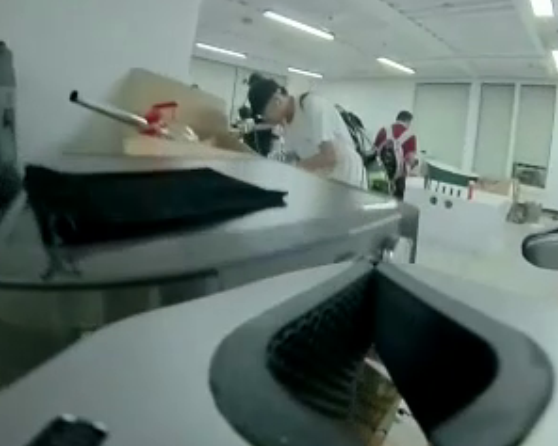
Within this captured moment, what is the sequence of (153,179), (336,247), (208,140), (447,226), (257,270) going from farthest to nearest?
(447,226)
(208,140)
(153,179)
(336,247)
(257,270)

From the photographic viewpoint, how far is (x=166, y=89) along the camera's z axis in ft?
4.680

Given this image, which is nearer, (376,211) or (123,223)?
(123,223)

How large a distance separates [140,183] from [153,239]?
217 millimetres

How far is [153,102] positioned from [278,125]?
68.8 cm

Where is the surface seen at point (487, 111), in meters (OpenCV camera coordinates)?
(3.699, -1.826, 3.920)

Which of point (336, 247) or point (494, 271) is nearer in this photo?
point (336, 247)

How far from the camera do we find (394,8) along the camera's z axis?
2.622m

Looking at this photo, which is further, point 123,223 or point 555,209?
point 555,209

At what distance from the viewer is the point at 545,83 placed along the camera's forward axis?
10.100ft

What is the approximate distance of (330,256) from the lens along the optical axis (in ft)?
1.199

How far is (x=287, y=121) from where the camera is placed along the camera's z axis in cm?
161.5

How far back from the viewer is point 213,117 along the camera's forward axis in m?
1.579

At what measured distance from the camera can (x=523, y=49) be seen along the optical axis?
2550 millimetres

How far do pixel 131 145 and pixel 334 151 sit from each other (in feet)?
3.207

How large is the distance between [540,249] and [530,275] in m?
3.019

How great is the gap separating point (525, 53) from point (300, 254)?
4.925 meters

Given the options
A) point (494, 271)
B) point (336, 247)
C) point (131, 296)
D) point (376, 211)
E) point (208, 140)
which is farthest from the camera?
point (494, 271)

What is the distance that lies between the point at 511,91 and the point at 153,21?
5.388 metres

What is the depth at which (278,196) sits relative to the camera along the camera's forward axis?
49.2cm

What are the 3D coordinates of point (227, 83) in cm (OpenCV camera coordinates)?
(-104.1, -240.9, 482.9)

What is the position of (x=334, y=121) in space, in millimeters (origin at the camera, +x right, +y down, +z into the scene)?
(296, -561, 1510)

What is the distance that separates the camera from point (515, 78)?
132.55 inches
